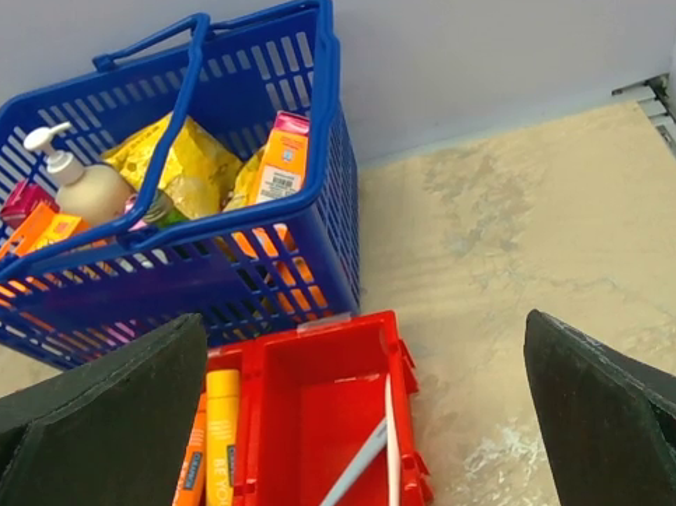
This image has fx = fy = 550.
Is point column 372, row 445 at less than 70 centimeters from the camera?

yes

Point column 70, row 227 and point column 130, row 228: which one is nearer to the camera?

point column 130, row 228

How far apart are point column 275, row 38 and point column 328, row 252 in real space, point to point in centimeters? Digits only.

25.7

